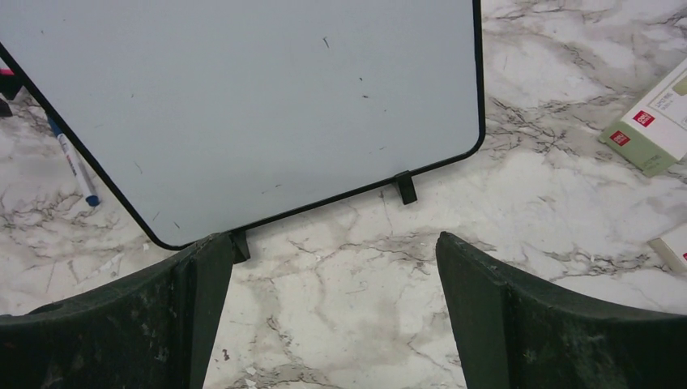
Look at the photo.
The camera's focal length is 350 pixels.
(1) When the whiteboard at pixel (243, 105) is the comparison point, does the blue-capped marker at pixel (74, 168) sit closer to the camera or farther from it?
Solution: Farther.
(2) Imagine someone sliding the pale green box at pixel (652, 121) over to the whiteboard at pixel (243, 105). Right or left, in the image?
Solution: Left.
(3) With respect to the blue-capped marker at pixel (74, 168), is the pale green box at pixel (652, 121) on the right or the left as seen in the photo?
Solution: Right.
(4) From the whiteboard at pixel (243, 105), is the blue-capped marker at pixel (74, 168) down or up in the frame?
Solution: Down.
